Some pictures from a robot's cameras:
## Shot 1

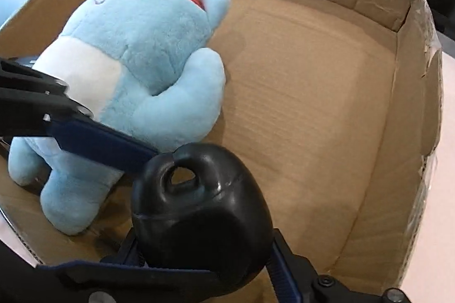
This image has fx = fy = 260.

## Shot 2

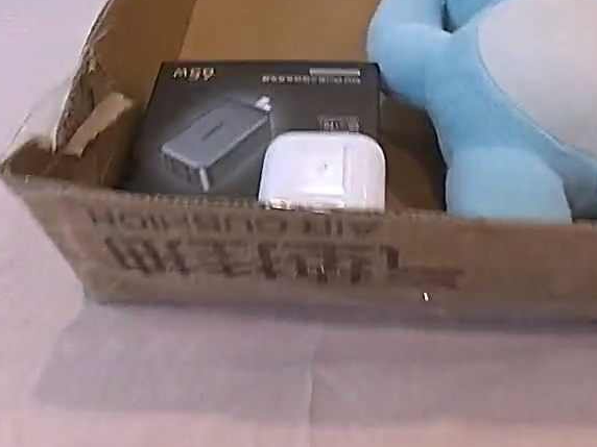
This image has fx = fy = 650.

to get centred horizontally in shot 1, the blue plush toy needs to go right.
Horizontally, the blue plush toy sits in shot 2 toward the right.
